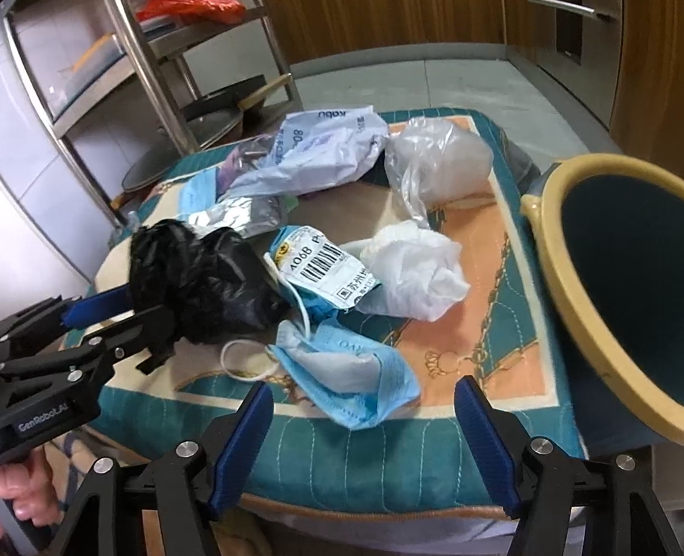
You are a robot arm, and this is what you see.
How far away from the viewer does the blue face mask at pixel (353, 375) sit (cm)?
About 12.8 cm
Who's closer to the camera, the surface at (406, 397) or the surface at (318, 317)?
The surface at (406, 397)
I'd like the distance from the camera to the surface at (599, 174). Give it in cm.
About 20.0 cm
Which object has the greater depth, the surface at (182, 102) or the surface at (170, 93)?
The surface at (182, 102)
